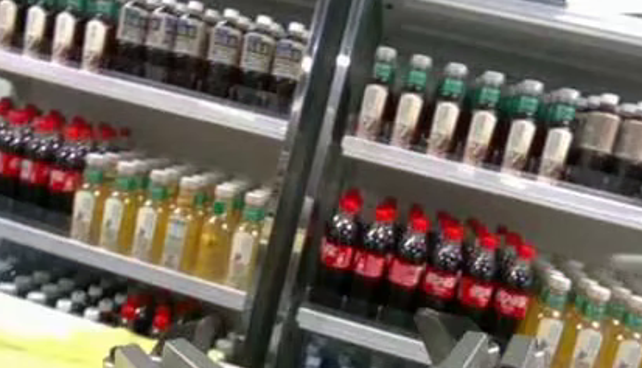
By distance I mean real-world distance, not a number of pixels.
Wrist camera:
What's the distance between the spot at [204, 42] and the spot at [100, 154]? Reply in plain English.
A straight line from the spot at [204, 42] to the spot at [100, 154] would be 34.0 cm long.
What distance separates the spot at [512, 36] from the camera? Reply in plain English.
The spot at [512, 36] has a depth from the camera of 112.9 cm.
How far apart, point to point, are the spot at [591, 64] and the spot at [229, 320]? Reply in plain English.
A straight line from the spot at [591, 64] to the spot at [229, 320] would be 101.2 cm long.
Give the depth of the spot at [591, 64] relative to the camera. Reply in plain English.
The spot at [591, 64] sits 116.8 cm from the camera.
What is the depth value of the spot at [47, 117]? Reply in plain English.
In this image, the depth of the spot at [47, 117] is roughly 119.7 cm.
Find the distance between the spot at [229, 320] and the camera. Reply in plain English.
Seen from the camera, the spot at [229, 320] lies at a depth of 121.8 cm.
Depth to the spot at [224, 345], please. Reply in plain English.
The camera depth at the spot at [224, 345] is 110.9 cm.
